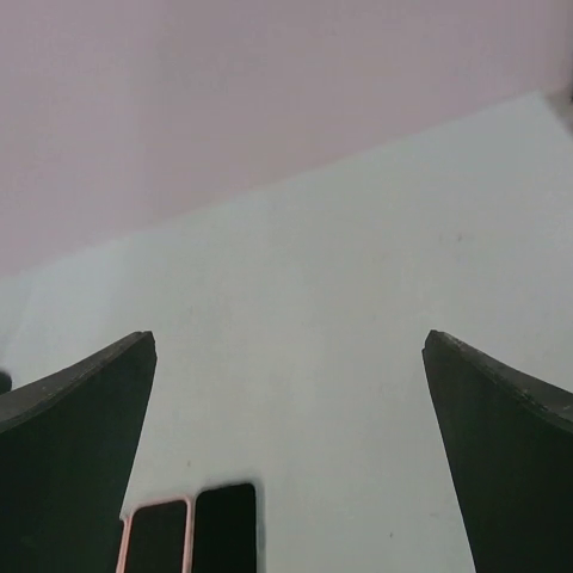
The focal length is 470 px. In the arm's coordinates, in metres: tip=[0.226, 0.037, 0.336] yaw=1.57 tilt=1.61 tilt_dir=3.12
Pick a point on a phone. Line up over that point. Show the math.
Phone: pixel (223, 510)
Going straight down, the gripper lands at: (450, 556)
Error right in the picture ≈ -0.209 m
Error up in the picture ≈ 0.057 m
Picture right, in the arm's axes = (cos(yaw), sin(yaw)) = (cos(1.57), sin(1.57)) = (0.001, 1.000)
Picture up, in the arm's axes = (-sin(yaw), cos(yaw)) = (-1.000, 0.001)
Move = error right × picture right + error up × picture up = -0.209 × (0.001, 1.000) + 0.057 × (-1.000, 0.001) = (-0.057, -0.209) m
New position = tip + move = (0.226, 0.037) + (-0.057, -0.209) = (0.169, -0.172) m
Distance to move = √((-0.057)² + (-0.209)²) = 0.217 m
Already lined up (within 0.02 m)? 0.217 ≥ 0.02, so no
